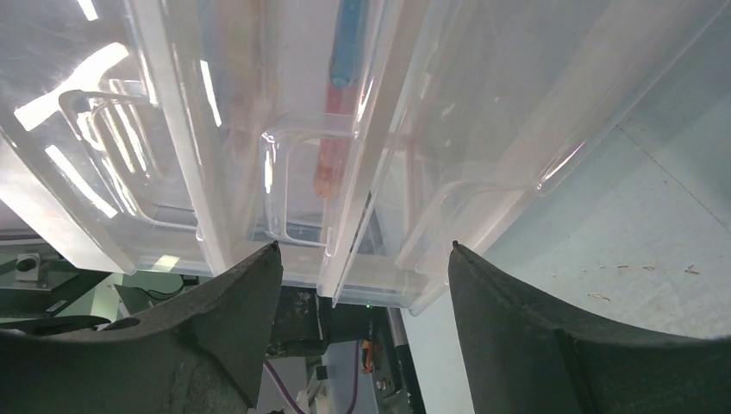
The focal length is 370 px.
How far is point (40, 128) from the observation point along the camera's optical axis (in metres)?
0.137

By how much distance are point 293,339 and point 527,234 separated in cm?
29.5

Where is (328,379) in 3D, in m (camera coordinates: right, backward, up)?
(-0.094, -0.856, -0.399)

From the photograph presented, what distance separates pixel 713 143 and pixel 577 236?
6.8 centimetres

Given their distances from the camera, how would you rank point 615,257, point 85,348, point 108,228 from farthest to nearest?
1. point 108,228
2. point 615,257
3. point 85,348

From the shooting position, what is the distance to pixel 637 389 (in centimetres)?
5.1

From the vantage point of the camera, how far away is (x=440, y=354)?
326 millimetres

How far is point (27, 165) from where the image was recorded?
0.142 m

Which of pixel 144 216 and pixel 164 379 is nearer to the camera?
pixel 164 379

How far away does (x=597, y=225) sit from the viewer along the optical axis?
0.558 feet

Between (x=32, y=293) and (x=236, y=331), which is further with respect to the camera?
(x=32, y=293)

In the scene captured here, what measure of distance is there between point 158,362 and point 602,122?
0.141 m

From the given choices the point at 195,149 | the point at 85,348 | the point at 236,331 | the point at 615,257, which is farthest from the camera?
the point at 615,257

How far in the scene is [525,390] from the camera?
0.255 ft

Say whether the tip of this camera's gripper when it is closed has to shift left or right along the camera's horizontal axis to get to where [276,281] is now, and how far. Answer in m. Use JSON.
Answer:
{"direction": "left", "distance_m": 0.032}

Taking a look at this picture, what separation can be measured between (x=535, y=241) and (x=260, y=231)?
14.9cm

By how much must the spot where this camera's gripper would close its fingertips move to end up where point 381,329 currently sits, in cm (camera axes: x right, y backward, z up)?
(1.7, -30.3, -13.1)

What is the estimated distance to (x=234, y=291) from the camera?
9.4cm

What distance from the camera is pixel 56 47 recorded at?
0.374 feet

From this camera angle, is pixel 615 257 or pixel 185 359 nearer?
pixel 185 359

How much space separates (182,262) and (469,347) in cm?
17.2

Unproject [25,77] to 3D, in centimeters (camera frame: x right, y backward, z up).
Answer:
(-11.3, -12.1, 4.3)

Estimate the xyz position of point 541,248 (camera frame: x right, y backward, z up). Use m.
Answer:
(0.096, -0.205, -0.023)

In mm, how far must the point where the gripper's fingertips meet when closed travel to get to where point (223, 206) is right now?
64

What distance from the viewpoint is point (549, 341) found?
68mm

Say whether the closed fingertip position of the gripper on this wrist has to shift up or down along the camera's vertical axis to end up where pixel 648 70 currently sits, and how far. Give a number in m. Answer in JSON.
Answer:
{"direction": "up", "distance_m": 0.059}

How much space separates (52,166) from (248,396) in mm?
127
